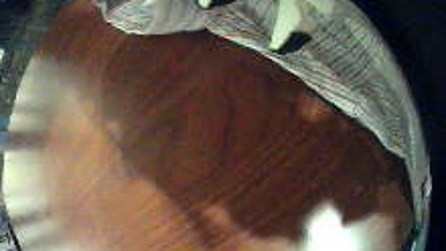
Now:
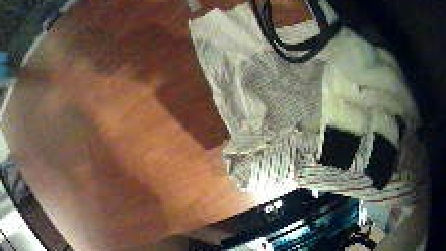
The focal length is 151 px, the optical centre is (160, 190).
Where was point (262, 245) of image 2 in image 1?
out of view
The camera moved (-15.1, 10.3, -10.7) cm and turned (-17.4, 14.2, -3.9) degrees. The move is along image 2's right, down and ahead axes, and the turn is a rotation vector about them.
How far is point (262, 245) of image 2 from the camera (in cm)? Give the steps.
Match in image 1: out of view, so can't triangulate
Depth by eye ≈ 33.7 cm
